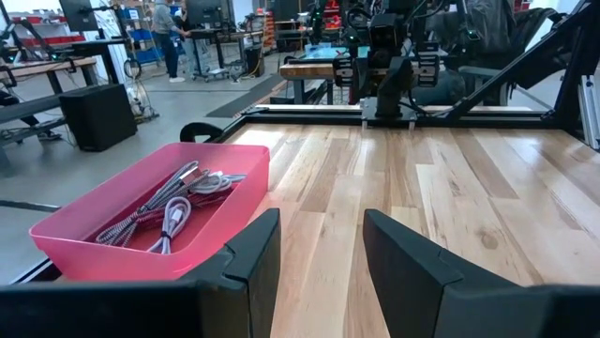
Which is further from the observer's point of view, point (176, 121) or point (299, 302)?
point (176, 121)

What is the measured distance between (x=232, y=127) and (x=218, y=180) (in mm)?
319

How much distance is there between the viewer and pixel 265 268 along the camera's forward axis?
7.5 cm

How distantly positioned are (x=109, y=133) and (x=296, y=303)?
343.3 cm

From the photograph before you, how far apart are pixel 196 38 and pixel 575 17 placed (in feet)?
15.818

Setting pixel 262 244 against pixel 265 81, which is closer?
pixel 262 244

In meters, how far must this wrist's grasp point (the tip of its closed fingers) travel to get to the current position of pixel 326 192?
0.350

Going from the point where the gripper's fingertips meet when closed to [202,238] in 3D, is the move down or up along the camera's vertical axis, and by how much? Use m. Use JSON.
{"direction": "down", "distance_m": 0.045}

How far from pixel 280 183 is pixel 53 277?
305 mm

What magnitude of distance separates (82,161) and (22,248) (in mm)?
1281

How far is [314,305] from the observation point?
27.6 centimetres

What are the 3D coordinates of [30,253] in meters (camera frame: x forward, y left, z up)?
(1.676, 1.518, -0.452)

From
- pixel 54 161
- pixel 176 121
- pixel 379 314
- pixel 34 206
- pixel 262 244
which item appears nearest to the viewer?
pixel 262 244

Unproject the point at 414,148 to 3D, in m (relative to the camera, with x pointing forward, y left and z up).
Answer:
(0.585, -0.217, 0.044)

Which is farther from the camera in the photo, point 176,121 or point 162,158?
point 176,121

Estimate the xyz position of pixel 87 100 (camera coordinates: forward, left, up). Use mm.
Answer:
(2804, 2005, 661)

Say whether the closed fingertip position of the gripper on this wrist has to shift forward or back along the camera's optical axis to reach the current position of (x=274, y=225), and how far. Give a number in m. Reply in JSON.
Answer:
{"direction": "back", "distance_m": 0.021}

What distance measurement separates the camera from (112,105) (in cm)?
306.4

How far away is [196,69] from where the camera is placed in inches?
195.57

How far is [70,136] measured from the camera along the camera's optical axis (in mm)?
3330

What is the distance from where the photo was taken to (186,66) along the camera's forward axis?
199.59 inches

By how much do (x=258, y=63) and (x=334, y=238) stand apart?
4.966m

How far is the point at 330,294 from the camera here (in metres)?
0.286

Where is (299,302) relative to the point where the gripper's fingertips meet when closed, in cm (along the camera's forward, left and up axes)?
(16.9, 1.3, -10.1)

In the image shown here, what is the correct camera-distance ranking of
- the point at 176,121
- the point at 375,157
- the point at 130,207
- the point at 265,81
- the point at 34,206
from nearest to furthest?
1. the point at 130,207
2. the point at 375,157
3. the point at 34,206
4. the point at 176,121
5. the point at 265,81

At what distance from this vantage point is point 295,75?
1703 mm

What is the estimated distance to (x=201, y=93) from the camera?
4.722 metres
